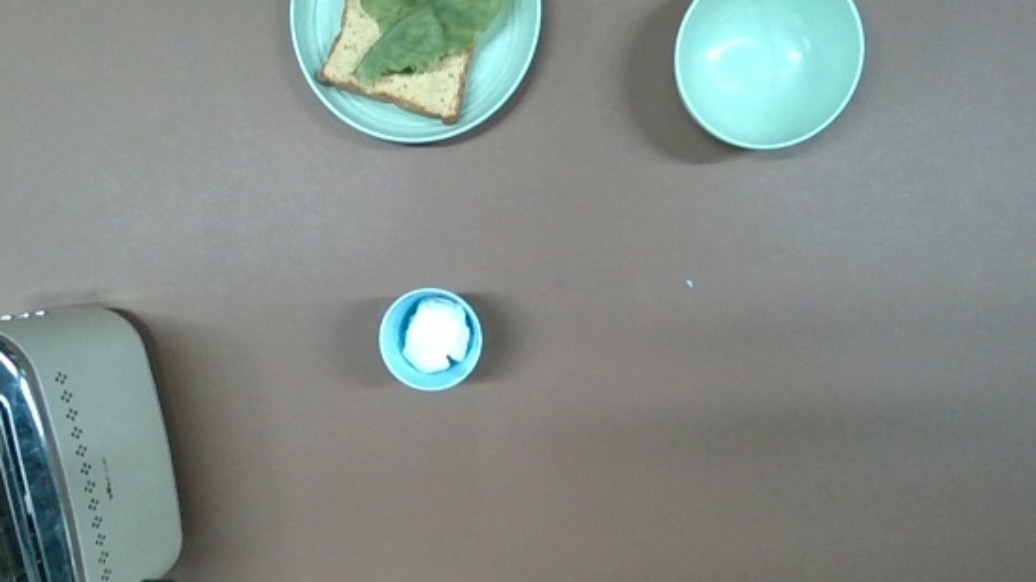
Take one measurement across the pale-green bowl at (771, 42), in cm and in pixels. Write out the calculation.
True size ~ 13.5 cm
Edge pixels: (675, 52), (863, 52)
Size in pixels = 863 - 675 = 188 px
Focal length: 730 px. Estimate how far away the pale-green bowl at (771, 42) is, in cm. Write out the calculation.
Depth = focal length * true size / size in pixels = 730 * 13.5 / 188 = 52.4 cm
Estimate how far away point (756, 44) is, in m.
0.569
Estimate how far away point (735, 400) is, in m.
0.618
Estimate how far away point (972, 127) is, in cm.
57.7
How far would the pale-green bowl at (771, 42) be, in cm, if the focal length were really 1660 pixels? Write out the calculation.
Depth = focal length * true size / size in pixels = 1660 * 13.5 / 188 = 119.2 cm
